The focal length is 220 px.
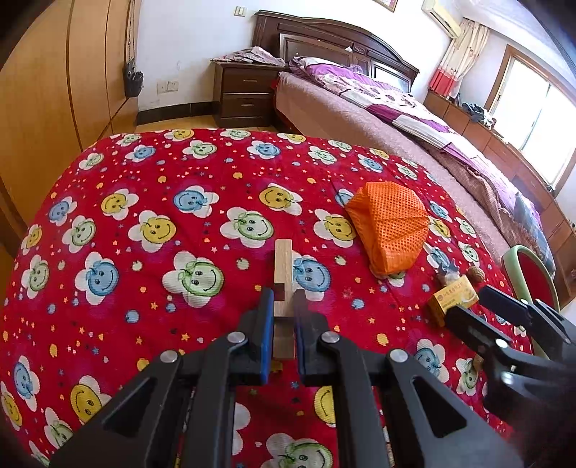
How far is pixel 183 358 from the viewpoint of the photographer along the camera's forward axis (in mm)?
67

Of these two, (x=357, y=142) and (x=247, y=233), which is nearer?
(x=247, y=233)

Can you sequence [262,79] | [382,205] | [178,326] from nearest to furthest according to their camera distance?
[178,326]
[382,205]
[262,79]

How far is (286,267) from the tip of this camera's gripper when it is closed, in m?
0.017

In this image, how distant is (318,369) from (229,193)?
15.5cm

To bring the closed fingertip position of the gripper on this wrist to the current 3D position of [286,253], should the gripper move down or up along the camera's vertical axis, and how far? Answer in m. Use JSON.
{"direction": "up", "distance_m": 0.025}

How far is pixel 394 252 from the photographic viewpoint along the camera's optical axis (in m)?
0.154

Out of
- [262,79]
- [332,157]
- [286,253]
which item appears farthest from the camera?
[262,79]

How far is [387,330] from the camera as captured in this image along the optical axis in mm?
129

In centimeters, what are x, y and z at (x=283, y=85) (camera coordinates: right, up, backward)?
(-1.5, 102.7, -123.9)

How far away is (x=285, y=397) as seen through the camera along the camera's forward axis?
9.3 cm

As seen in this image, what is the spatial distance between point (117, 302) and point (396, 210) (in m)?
0.218

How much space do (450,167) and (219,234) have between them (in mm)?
925

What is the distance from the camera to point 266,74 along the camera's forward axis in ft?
4.044

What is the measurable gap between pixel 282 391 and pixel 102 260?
144mm

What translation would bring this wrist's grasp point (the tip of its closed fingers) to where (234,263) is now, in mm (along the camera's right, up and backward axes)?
(-33, 18, -10)

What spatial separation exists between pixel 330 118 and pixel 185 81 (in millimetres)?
1220

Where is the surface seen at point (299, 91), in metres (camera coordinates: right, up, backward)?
(0.084, 0.883, -1.123)

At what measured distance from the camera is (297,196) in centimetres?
19.6

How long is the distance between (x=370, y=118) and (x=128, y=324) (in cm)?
108.5

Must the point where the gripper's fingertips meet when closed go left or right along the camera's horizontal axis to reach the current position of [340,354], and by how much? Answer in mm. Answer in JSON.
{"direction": "right", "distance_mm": 19}

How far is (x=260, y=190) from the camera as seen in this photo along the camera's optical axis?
7.56 inches

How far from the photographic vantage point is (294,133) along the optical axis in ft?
4.251

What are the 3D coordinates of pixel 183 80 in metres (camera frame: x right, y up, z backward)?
(-0.790, 1.220, -1.249)

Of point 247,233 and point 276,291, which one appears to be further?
point 247,233

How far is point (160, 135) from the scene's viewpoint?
230mm
